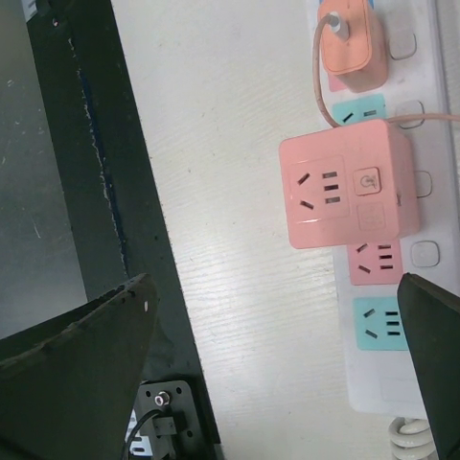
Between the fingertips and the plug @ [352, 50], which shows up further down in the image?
The fingertips
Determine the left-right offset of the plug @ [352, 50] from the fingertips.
Right by 0.037 m
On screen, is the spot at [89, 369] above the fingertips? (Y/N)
N
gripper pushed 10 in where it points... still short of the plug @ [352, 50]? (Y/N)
N
